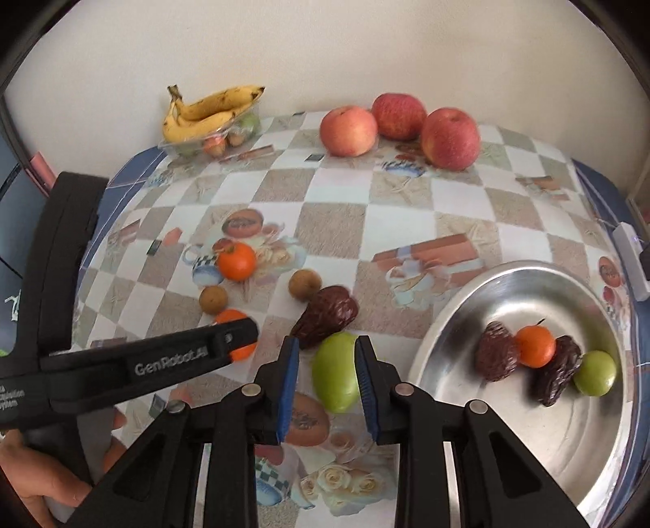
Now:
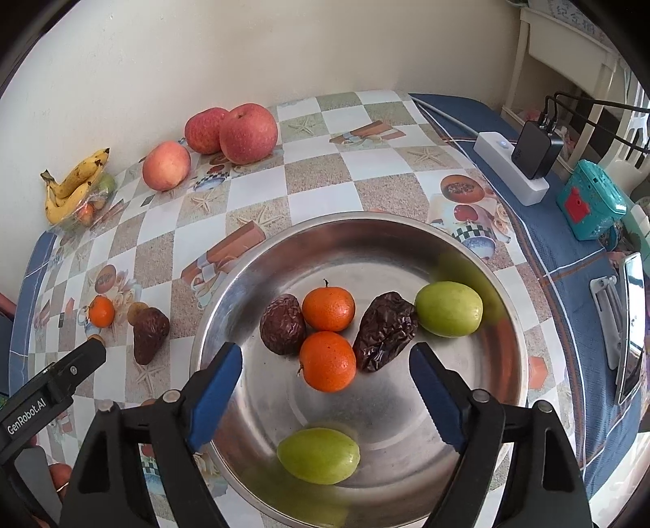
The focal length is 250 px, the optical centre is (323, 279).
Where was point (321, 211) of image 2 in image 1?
[524, 251]
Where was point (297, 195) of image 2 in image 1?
[505, 226]
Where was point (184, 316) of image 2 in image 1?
[373, 308]
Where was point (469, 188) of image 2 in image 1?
[613, 273]
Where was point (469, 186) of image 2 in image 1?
[613, 271]
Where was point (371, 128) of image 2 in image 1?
[545, 181]
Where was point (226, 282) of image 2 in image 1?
[459, 294]
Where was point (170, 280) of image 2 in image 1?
[356, 259]
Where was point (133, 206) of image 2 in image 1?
[291, 156]
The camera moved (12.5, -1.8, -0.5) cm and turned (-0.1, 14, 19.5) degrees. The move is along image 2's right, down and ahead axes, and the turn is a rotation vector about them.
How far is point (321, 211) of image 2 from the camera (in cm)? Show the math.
Match in image 1: (524, 251)
Lens distortion: too large to triangulate
Estimated depth ≈ 22.2 cm
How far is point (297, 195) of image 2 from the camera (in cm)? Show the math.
Match in image 1: (505, 226)
Lens distortion: too large to triangulate
Estimated depth ≈ 23.4 cm
